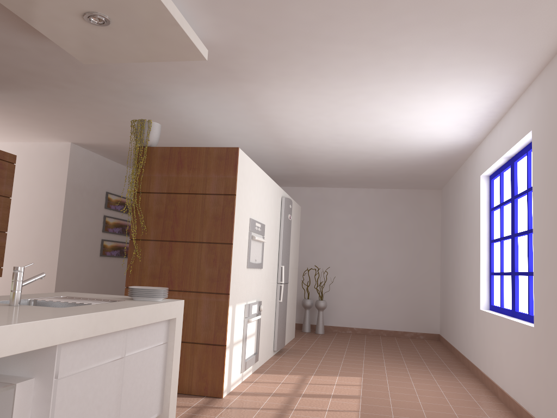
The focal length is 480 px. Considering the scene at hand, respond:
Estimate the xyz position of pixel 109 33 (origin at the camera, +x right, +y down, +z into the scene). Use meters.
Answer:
(-1.01, -1.05, 2.88)

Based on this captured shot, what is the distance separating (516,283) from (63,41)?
3998 millimetres

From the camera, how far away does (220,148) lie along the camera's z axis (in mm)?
4014

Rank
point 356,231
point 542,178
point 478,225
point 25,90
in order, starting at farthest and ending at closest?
point 356,231 → point 478,225 → point 25,90 → point 542,178

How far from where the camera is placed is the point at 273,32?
3.04 metres

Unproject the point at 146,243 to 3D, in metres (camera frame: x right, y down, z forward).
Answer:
(-1.10, 0.29, 4.03)

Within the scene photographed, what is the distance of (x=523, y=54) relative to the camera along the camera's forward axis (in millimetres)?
3162

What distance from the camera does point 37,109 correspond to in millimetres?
4921

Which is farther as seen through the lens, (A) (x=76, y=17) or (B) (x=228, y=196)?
(B) (x=228, y=196)

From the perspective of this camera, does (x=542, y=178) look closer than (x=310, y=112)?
Yes

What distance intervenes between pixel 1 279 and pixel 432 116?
554 cm

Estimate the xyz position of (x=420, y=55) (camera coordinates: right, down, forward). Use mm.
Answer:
(958, -1035, 3248)

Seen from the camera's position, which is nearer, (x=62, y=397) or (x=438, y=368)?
(x=62, y=397)

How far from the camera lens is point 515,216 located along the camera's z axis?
4282 mm

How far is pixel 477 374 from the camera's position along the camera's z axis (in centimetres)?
504

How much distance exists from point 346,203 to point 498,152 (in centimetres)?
408

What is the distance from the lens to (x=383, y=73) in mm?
3580

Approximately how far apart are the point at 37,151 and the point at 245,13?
4591mm

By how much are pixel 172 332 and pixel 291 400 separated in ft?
4.58

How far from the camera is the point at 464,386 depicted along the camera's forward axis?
461cm

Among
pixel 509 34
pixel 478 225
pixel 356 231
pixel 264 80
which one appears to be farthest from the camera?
pixel 356 231

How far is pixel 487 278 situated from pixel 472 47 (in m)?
2.84

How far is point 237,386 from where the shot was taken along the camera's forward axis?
4160 millimetres
